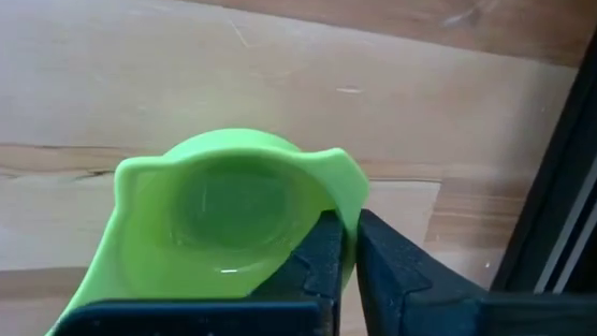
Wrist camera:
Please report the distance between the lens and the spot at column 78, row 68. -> 0.099 m
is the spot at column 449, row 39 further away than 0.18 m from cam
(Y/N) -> N
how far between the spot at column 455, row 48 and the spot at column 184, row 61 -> 0.093 m
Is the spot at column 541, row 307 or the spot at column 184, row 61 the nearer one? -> The spot at column 541, row 307
